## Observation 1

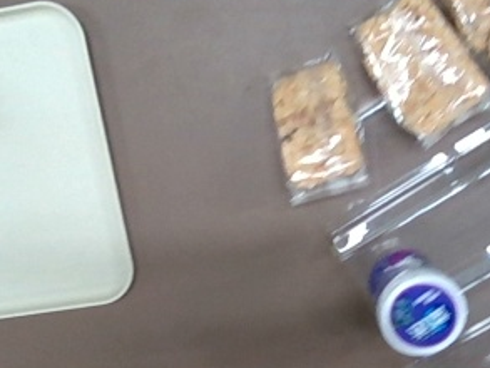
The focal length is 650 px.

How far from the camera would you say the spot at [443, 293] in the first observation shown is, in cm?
40.3 centimetres
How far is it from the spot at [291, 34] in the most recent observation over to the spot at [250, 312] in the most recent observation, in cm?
24.7 centimetres
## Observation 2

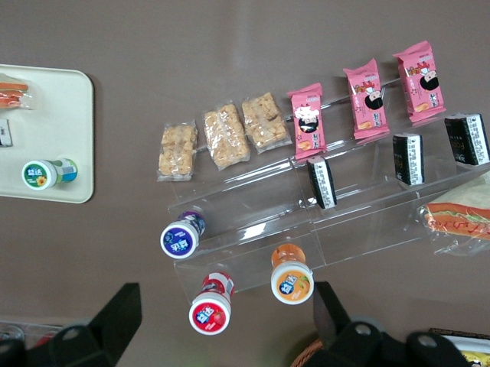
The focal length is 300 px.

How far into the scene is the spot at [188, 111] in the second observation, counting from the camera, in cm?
57.4 centimetres
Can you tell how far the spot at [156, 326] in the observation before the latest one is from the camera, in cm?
59.7 centimetres
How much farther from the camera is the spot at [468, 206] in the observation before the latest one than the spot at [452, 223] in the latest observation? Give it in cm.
16.7 centimetres
